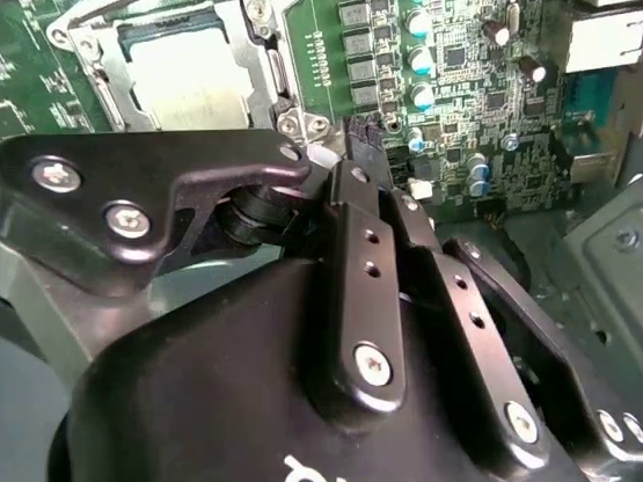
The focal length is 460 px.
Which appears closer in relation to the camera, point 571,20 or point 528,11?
point 571,20

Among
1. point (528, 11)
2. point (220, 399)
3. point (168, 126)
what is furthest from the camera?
point (168, 126)

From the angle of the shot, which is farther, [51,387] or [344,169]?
[51,387]

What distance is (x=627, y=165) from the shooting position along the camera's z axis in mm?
172

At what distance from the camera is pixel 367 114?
0.19 metres

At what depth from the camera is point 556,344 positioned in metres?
0.10

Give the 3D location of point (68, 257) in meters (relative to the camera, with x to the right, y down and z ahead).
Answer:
(-0.038, 0.003, 0.069)

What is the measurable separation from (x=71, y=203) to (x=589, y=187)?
211 millimetres

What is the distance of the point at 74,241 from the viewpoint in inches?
2.66

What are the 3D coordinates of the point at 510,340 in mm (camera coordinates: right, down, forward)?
(46, 24, 112)

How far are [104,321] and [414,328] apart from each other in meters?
0.06

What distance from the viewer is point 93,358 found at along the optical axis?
0.07 metres

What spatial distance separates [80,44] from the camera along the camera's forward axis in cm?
17.5

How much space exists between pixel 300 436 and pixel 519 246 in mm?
177

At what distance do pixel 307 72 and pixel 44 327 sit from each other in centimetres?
14.6

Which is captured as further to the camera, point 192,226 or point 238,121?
point 238,121

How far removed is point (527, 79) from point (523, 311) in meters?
0.12

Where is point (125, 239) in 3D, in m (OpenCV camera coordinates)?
(-0.030, 0.000, 0.071)

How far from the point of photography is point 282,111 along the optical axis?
0.19 meters

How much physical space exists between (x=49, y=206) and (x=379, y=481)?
0.201 feet

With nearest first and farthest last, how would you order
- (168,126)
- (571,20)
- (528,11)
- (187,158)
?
(187,158), (571,20), (528,11), (168,126)

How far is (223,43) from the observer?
172 mm

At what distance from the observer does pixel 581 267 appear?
0.16m
